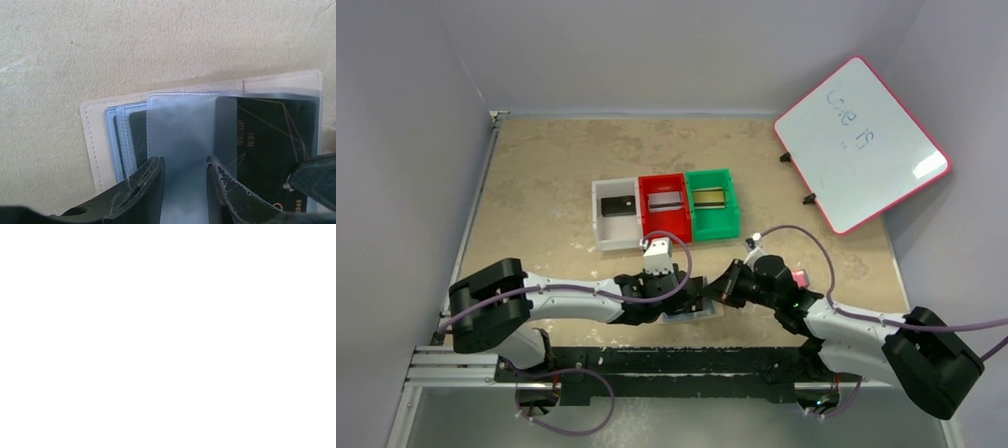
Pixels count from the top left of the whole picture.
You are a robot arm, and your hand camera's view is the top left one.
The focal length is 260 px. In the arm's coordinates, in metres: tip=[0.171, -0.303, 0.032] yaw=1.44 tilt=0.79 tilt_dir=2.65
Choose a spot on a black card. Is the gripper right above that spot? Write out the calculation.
Black card: at (265, 140)
Spot straight below the gripper: (179, 157)
Error right in the picture ≈ 0.045 m
Error up in the picture ≈ 0.011 m
Picture right, in the arm's axes = (cos(yaw), sin(yaw)) = (cos(1.44), sin(1.44)) = (0.130, 0.991)
Picture up, in the arm's axes = (-sin(yaw), cos(yaw)) = (-0.991, 0.130)
Move = error right × picture right + error up × picture up = 0.045 × (0.130, 0.991) + 0.011 × (-0.991, 0.130) = (-0.005, 0.046) m
New position = tip + move = (0.171, -0.303) + (-0.005, 0.046) = (0.166, -0.257) m
Distance to move = √((-0.005)² + 0.046²) = 0.046 m
Lined up (within 0.02 m)? 0.046 ≥ 0.02, so no
